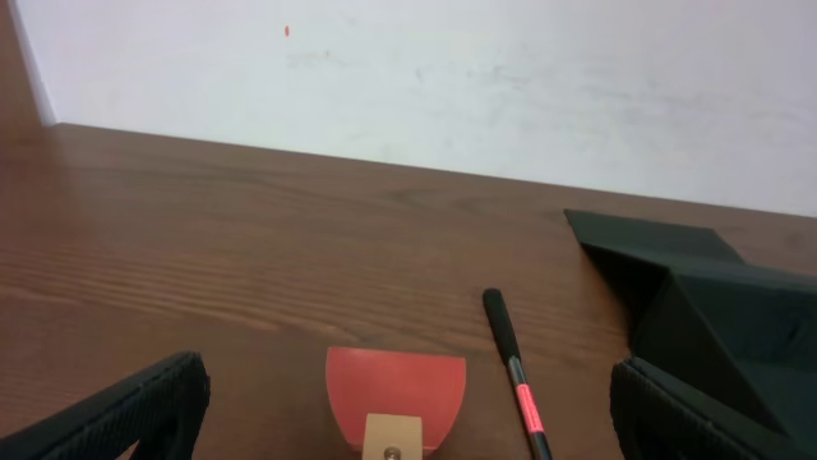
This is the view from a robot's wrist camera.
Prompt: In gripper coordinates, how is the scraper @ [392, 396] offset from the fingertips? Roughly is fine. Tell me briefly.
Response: About 12 millimeters left, 140 millimeters down and 121 millimeters forward.

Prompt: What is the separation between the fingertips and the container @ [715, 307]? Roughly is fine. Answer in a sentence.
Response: I'd put it at 315 millimeters.

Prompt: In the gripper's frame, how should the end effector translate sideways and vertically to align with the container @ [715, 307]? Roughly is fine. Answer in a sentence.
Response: Aligning the claw with the container @ [715, 307] in the tool frame takes 229 millimeters right and 115 millimeters down.

